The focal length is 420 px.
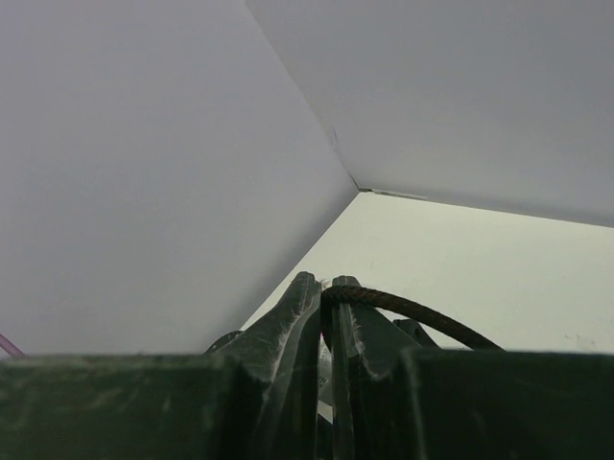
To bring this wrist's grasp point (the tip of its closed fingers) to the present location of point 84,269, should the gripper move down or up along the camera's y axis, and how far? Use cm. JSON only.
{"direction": "down", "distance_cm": 5.0}

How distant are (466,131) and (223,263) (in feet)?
1.781

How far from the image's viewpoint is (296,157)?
3.122 ft

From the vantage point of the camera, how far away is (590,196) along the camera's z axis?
1.976 ft

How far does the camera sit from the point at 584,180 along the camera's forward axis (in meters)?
0.589

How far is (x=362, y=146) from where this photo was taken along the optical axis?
91.9 cm

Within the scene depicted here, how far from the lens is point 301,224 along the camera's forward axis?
992 mm

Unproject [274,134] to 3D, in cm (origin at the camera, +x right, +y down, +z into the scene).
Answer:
(-6.8, -20.6, 90.8)

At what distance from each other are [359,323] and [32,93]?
0.739 m

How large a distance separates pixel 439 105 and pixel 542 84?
0.577 feet

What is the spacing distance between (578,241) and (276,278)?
0.618 meters

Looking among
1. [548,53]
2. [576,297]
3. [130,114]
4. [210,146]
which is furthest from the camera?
[210,146]

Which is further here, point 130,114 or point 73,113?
point 130,114

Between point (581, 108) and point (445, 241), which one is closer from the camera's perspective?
point (581, 108)

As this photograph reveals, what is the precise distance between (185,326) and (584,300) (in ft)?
2.338

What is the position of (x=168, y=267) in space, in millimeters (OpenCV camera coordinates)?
(-266, 73, 824)

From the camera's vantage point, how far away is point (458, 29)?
55.5 centimetres

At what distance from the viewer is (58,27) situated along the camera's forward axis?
0.655 m

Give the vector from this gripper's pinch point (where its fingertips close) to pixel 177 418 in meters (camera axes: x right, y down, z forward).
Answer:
(-0.017, -0.004, -0.117)

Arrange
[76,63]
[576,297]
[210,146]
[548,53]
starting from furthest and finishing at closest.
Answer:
[210,146]
[76,63]
[576,297]
[548,53]

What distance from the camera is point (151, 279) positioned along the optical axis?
80.8cm

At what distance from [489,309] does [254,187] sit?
20.81 inches

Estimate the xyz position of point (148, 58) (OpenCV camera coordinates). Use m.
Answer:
(-0.274, -0.297, 0.737)

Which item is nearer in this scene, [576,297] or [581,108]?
[581,108]

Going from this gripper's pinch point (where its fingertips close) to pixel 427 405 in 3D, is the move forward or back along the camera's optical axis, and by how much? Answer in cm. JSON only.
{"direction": "back", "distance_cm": 11.8}

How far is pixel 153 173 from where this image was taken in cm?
77.6

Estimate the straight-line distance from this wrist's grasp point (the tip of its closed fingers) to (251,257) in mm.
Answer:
791
